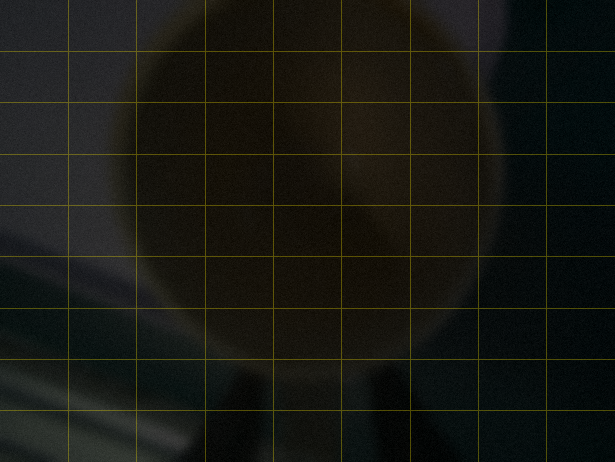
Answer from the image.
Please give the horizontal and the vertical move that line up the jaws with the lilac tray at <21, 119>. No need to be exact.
6 inches to the left and 3 inches up.
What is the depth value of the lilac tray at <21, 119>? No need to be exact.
6 inches.
